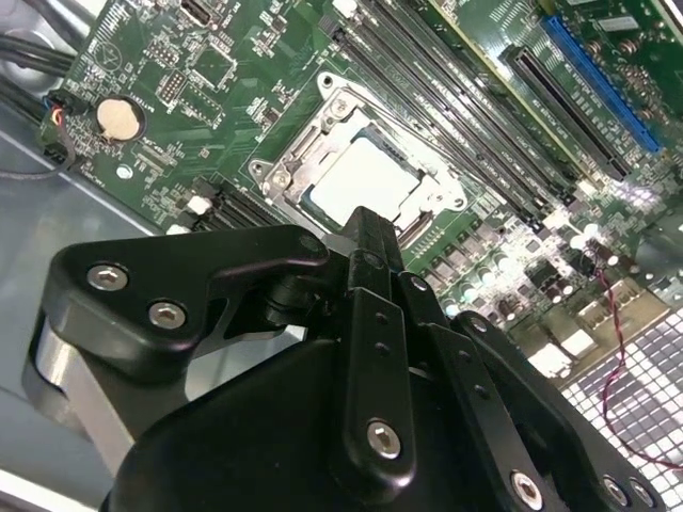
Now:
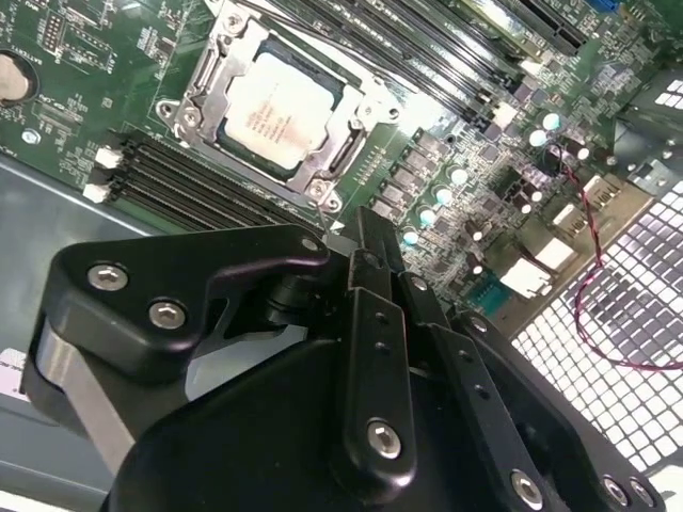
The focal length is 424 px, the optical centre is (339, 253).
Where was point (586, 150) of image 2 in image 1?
[616, 258]
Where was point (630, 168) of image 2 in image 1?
[647, 276]
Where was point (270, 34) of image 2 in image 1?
[371, 123]
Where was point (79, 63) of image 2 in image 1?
[188, 116]
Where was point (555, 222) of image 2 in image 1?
[580, 313]
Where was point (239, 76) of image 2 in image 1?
[334, 152]
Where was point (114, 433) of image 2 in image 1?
on the gripper
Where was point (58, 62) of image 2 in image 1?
[169, 112]
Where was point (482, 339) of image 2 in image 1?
on the gripper
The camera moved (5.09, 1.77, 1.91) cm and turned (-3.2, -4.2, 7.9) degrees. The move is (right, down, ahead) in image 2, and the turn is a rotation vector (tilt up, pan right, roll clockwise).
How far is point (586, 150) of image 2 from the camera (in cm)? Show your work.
In image 1: (616, 258)
Lens distortion: small
Without the rotation = (616, 258) rotated by (3.2, 4.2, -7.9) degrees = (660, 191)
Disparity in x = 660 - 586 = 74 px
Pixels from centre = 660 - 339 = 321 px
Depth = (focal length * move right - pixels from centre * move ahead) / disparity = (424 * 5.09 - 321 * 1.91) / 74 = (2158.16 - 613.11) / 74 = 1545.05 / 74 = 20.9 cm
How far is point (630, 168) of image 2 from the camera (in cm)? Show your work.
In image 1: (647, 276)
Lens distortion: small
Without the rotation = (647, 276) rotated by (3.2, 4.2, -7.9) degrees = (696, 206)
Disparity in x = 696 - 630 = 66 px
Pixels from centre = 696 - 339 = 357 px
Depth = (focal length * move right - pixels from centre * move ahead) / disparity = (424 * 5.09 - 357 * 1.91) / 66 = (2158.16 - 681.87) / 66 = 1476.29 / 66 = 22.4 cm
